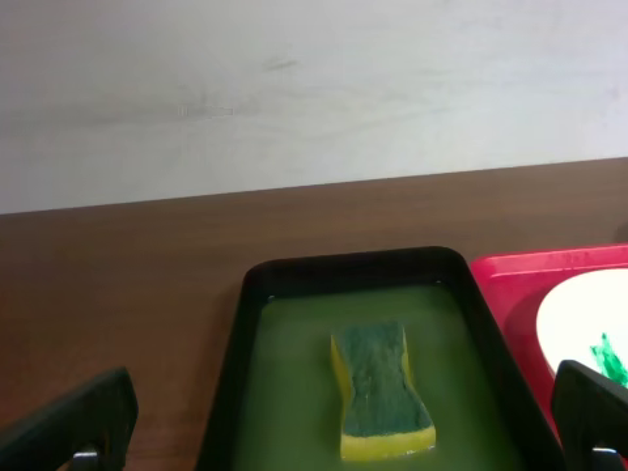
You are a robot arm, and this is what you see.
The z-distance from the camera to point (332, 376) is 30.6 centimeters.
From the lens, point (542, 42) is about 52.2 centimeters away.
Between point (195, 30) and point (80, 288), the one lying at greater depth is point (195, 30).
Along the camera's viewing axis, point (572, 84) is 54.6 centimeters out.
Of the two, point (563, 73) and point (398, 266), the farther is point (563, 73).
